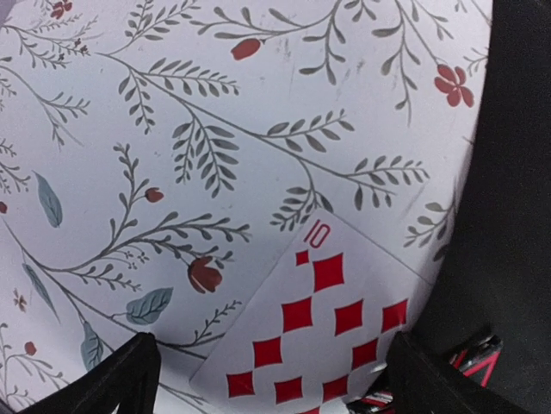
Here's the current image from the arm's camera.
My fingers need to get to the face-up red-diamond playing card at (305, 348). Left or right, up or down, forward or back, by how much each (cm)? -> Right by 1.1 cm / up by 0.0 cm / forward by 0.1 cm.
